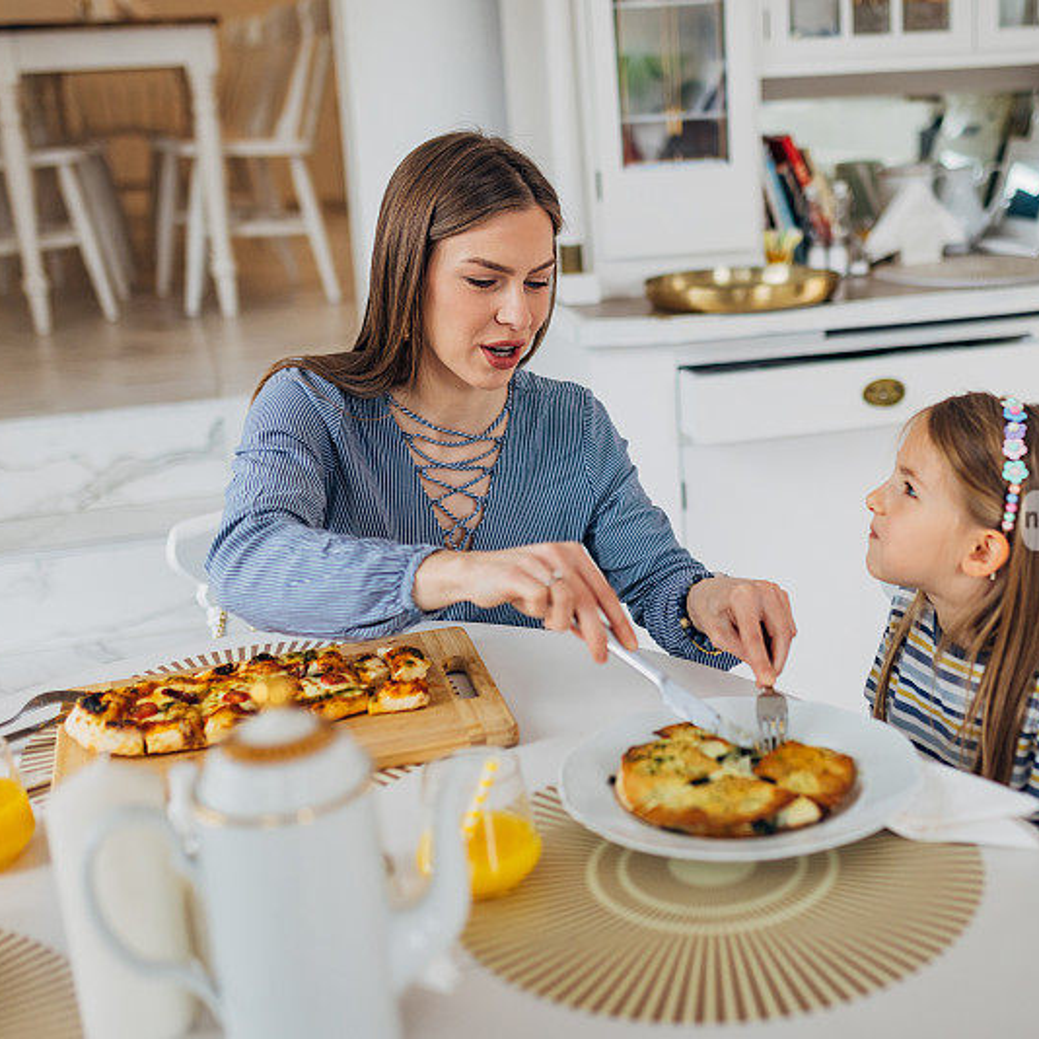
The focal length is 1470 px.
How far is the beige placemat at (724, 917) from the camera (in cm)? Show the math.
Edge pixels: (475, 904), (931, 963)
Actual span ≈ 27.9 cm
Apparent span = √((931 − 475)² + (963 − 904)²) = 460 px
Distance = focal length × actual span ÷ apparent span = 1470 × 27.9 ÷ 460 = 89.2 cm
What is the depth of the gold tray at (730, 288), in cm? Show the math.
Edge pixels: (645, 295), (840, 282)
Actual span ≈ 31.3 cm
Apparent span = √((840 − 645)² + (295 − 282)²) = 195 px
Distance = focal length × actual span ÷ apparent span = 1470 × 31.3 ÷ 195 = 236.0 cm
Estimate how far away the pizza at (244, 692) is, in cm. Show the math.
Edge pixels: (64, 731), (431, 664)
Actual span ≈ 30.8 cm
Apparent span = √((431 − 64)² + (731 − 664)²) = 373 px
Distance = focal length × actual span ÷ apparent span = 1470 × 30.8 ÷ 373 = 121.4 cm
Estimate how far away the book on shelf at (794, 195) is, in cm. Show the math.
Edge pixels: (771, 134), (804, 256)
Actual span ≈ 23.5 cm
Apparent span = √((804 − 771)² + (256 − 134)²) = 126 px
Distance = focal length × actual span ÷ apparent span = 1470 × 23.5 ÷ 126 = 274.2 cm
